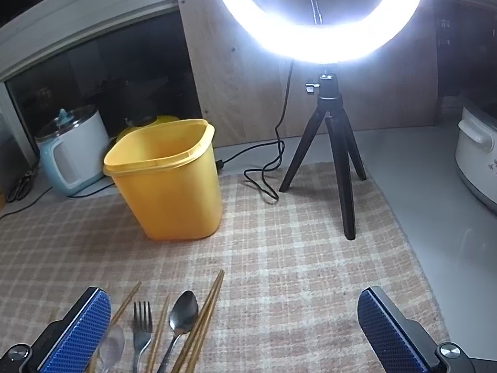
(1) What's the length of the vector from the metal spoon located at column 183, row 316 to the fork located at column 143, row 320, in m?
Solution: Straight line: 0.052 meters.
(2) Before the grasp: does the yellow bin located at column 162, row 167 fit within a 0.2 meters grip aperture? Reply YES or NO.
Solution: YES.
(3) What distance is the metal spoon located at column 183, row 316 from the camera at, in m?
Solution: Approximately 0.316 meters.
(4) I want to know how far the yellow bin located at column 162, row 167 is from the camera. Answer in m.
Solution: It's 0.329 meters away.
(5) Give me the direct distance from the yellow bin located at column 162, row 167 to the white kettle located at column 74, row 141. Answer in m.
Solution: About 0.357 meters, straight-line.
